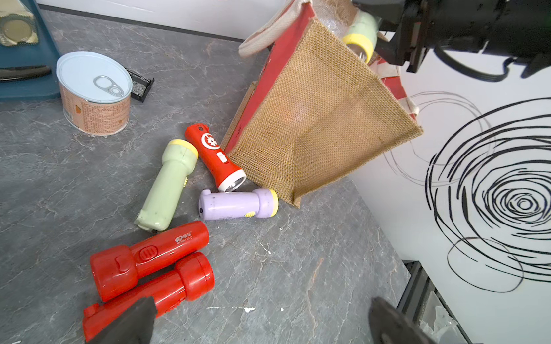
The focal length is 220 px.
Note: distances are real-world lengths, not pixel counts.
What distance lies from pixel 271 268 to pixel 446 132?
459 mm

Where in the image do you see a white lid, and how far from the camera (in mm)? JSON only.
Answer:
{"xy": [94, 91], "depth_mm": 251}

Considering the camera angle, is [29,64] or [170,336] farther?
[29,64]

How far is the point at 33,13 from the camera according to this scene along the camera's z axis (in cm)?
30.5

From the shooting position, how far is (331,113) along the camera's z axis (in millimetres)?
316

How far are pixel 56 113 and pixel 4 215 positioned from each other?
13.1 centimetres

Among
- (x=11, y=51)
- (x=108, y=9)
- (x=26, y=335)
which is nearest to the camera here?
(x=26, y=335)

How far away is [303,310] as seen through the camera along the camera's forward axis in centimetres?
34.3

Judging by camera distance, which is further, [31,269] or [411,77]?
[411,77]

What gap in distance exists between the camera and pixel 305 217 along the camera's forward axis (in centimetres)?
44.2

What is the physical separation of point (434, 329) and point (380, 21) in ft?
1.889

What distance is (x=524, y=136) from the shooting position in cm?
43.0

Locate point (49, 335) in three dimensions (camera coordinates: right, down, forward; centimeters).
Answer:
(-20.6, 13.9, 18.4)

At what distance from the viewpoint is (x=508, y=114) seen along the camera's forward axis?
0.437m

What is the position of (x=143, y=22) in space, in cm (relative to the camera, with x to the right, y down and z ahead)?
(-27.6, -29.0, 45.3)

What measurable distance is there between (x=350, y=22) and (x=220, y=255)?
0.435 m

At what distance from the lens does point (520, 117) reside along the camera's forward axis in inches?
16.88

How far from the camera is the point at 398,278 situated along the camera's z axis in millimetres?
519
